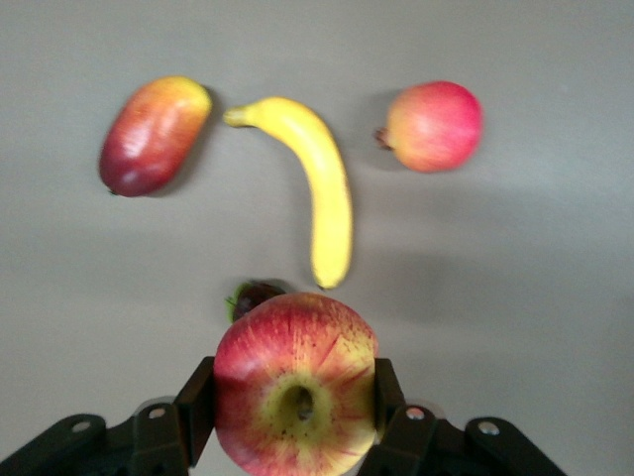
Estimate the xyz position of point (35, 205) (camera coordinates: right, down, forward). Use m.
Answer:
(-0.288, -0.037, 0.384)

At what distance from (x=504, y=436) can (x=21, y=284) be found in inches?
18.46

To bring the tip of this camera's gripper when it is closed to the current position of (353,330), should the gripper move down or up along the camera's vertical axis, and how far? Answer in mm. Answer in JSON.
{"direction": "up", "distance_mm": 28}

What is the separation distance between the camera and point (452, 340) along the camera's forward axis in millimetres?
403

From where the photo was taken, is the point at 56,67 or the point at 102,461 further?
the point at 56,67

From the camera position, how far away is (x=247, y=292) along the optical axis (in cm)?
35.8

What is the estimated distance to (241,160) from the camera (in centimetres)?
37.3

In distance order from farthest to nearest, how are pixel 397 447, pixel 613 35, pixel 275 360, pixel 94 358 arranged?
pixel 94 358 → pixel 613 35 → pixel 275 360 → pixel 397 447

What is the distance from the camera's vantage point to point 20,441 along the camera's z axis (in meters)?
0.431

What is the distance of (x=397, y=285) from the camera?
1.290ft

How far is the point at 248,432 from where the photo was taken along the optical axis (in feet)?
0.446

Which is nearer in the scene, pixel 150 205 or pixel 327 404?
pixel 327 404

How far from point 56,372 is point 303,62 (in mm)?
416

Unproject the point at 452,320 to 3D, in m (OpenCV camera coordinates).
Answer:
(0.137, 0.082, 0.399)

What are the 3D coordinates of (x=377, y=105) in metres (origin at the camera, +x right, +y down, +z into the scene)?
(0.055, -0.129, 0.362)

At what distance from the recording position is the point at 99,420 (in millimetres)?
109

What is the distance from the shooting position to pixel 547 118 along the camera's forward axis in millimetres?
361

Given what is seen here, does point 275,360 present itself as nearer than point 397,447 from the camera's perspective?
No

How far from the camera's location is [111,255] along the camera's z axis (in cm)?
39.2

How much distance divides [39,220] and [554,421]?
1.921 ft

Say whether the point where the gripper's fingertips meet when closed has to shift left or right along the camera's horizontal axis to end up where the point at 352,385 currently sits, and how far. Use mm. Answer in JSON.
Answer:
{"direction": "right", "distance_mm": 22}

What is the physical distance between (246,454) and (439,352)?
1.023 ft

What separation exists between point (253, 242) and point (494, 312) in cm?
25.9

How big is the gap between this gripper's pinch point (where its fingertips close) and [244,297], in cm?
20.0

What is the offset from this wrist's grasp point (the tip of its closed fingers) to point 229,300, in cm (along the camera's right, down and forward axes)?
(-8.3, -0.2, 22.9)

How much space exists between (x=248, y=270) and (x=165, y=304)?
0.314 feet

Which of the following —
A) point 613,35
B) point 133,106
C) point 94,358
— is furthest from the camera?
point 94,358
